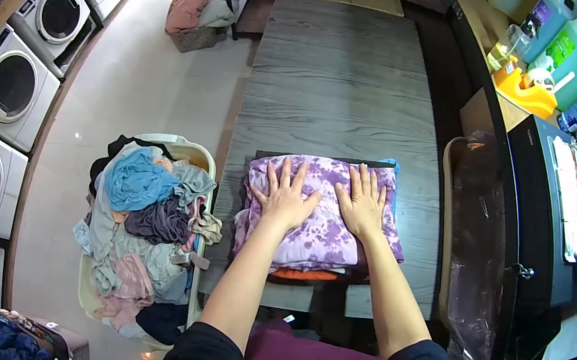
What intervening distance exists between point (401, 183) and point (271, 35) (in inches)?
23.54

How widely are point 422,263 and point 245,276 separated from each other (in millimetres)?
473

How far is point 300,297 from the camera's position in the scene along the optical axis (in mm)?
559

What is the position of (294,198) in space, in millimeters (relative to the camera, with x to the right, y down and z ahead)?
(11, 35, 514)

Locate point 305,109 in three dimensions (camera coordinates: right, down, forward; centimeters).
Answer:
(4.8, -19.3, 71.9)

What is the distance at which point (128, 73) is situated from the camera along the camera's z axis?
1545mm

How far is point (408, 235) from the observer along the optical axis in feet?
2.065

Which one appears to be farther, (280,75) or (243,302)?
(280,75)

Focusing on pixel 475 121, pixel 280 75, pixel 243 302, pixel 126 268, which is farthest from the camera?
pixel 475 121

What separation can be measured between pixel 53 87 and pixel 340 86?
1.975 metres

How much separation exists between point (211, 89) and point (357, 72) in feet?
3.426

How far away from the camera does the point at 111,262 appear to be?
20.85 inches

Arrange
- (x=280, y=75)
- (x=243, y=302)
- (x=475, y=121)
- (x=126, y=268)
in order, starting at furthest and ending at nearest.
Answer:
(x=475, y=121), (x=280, y=75), (x=126, y=268), (x=243, y=302)

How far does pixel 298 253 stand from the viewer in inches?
18.81

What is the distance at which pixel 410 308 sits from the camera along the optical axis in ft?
1.136

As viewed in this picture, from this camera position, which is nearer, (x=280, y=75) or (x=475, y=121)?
(x=280, y=75)

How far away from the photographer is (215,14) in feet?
4.385

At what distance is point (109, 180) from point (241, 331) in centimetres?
48.6

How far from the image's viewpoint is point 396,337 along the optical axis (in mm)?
322

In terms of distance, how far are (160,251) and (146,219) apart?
0.270 feet

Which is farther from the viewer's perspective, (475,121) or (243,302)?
(475,121)

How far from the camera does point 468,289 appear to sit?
58.1 cm

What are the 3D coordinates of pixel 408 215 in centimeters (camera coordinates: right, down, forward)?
(31.1, 8.9, 64.5)
